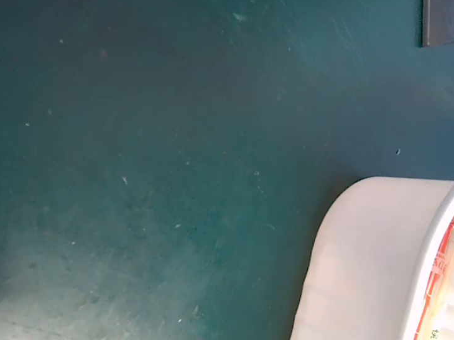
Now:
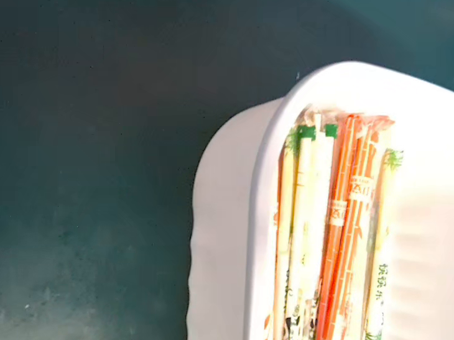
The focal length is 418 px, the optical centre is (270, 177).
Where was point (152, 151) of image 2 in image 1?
[293, 199]
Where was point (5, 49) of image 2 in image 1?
[222, 95]
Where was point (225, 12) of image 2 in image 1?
[364, 89]
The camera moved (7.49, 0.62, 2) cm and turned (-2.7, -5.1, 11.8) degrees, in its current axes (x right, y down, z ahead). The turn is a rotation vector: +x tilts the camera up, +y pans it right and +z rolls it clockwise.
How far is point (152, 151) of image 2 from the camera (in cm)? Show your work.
Match in image 1: (293, 199)
Lens distortion: small
Without the rotation = (293, 199) rotated by (2.7, 5.1, -11.8) degrees = (332, 170)
Parallax in x = 332 − 152 = 180 px
Pixels from centre = 332 − 270 = 62 px
Depth = (focal length × move right − pixels from centre × move ahead) / parallax = (418 × 7.49 − 62 × 2) / 180 = (3130.82 − 124) / 180 = 3006.82 / 180 = 16.7 cm
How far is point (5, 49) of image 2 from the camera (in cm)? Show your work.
Match in image 1: (222, 95)
Lens distortion: small, but non-square pixels can throw off triangulation
Depth ≈ 13.4 cm
